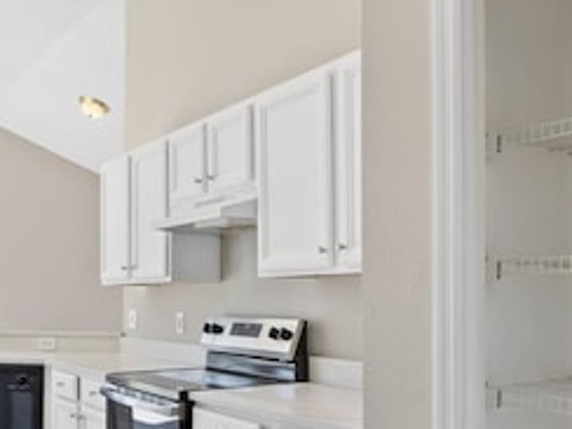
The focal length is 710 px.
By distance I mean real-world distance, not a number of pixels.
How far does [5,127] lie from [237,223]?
6.26 m

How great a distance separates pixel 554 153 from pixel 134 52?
3.22 metres

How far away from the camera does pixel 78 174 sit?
356 inches

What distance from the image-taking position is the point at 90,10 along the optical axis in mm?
5398

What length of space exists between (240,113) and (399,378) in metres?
1.64

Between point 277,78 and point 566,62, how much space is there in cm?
154

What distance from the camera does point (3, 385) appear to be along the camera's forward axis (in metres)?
3.97

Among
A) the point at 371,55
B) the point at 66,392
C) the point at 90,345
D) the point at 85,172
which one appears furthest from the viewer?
the point at 85,172

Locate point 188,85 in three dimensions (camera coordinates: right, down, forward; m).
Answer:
(-0.55, -0.70, 4.00)

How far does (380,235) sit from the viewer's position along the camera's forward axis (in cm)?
174

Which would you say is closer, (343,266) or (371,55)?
(371,55)

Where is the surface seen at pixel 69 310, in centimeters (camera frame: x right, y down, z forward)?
(-279, 124, 878)

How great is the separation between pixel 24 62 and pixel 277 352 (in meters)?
4.72

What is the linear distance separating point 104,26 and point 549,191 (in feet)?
14.3

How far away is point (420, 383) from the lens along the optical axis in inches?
62.8

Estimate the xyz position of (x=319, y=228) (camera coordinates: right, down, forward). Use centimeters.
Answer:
(11, 6, 257)

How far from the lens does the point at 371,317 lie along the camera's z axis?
1751 mm

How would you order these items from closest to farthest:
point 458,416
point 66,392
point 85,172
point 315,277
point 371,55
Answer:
point 458,416 → point 371,55 → point 315,277 → point 66,392 → point 85,172

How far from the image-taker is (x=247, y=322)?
127 inches

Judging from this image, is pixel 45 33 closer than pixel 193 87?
No

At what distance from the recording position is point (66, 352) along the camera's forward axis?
14.5 ft

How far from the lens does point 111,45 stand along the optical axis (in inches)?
225

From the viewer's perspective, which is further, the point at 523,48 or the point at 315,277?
the point at 315,277
